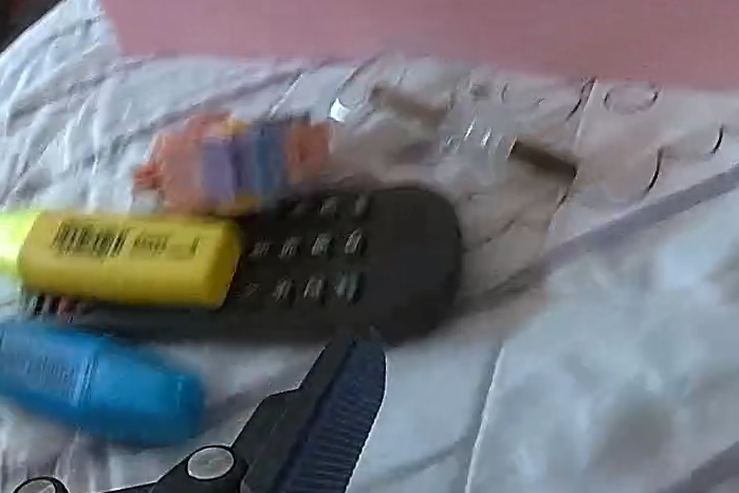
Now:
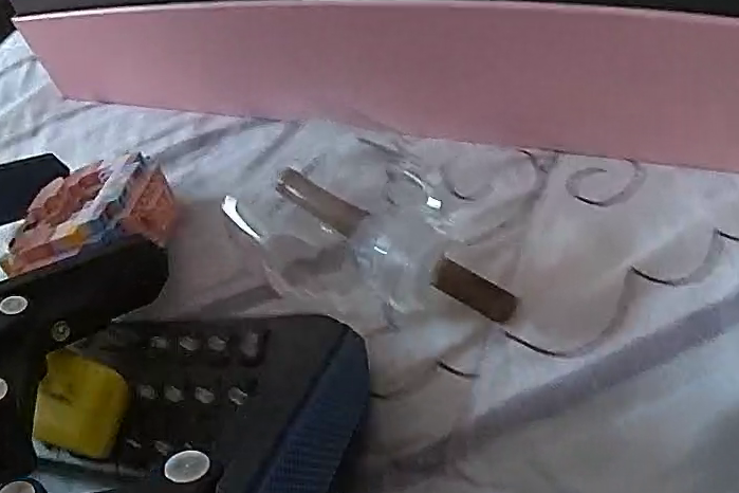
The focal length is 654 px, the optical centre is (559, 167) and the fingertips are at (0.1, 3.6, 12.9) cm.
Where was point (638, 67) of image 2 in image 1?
[658, 4]
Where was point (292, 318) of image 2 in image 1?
[393, 191]
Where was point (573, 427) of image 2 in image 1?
[628, 253]
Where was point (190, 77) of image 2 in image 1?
[262, 25]
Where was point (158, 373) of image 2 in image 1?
[273, 234]
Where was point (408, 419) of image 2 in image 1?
[495, 258]
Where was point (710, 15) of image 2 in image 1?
out of view
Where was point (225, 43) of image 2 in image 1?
out of view
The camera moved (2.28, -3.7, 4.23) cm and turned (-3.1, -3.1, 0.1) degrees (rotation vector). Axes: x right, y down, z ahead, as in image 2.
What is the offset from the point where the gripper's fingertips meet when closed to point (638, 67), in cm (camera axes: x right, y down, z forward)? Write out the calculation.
Same point in image 1: (658, 4)
Lens distortion: small
Corrected for the turn = (658, 4) rotated by (3.1, 3.1, -0.1) degrees = (696, -36)
Disparity in y = -36 - 67 = -103 px
Pixels from centre = -36 - 167 = -203 px
Depth = (focal length * move down - pixels from centre * move ahead) / disparity = (654 * (-3.7) - (-203) * 4.23) / (-103) = (-2419.8 - (-858.69)) / (-103) = -1561.11 / (-103) = 15.2 cm
Right of the camera = (x - centre x) * depth / focal length = (638 - 559) * 15.2 / 654 = 1.8 cm
Down from the camera = (y - centre y) * depth / focal length = (67 - 167) * 15.2 / 654 = -2.3 cm
From the fingertips = (right, down, depth) - fingertips = (1.8, -2.3, 15.2) - (0.1, 3.6, 12.9) = (1.7, -5.9, 2.3) cm
Would the fingertips close on that exact spot? no
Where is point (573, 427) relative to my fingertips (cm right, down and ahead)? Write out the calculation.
Same point in image 1: (628, 253)
Lens distortion: small
Corrected for the turn = (628, 253) rotated by (3.1, 3.1, -0.1) degrees = (664, 218)
Disparity in y = 218 - 427 = -209 px
Pixels from centre = 218 - 167 = 51 px
Depth = (focal length * move down - pixels from centre * move ahead) / disparity = (654 * (-3.7) - 51 * 4.23) / (-209) = (-2419.8 - 215.73) / (-209) = -2635.53 / (-209) = 12.6 cm
Right of the camera ≈ 0.3 cm
Down from the camera ≈ 5.3 cm
From the fingertips = (right, down, depth) - fingertips = (0.3, 5.3, 12.6) - (0.1, 3.6, 12.9) = (0.2, 1.7, -0.3) cm
Would the fingertips close on that exact spot? maybe
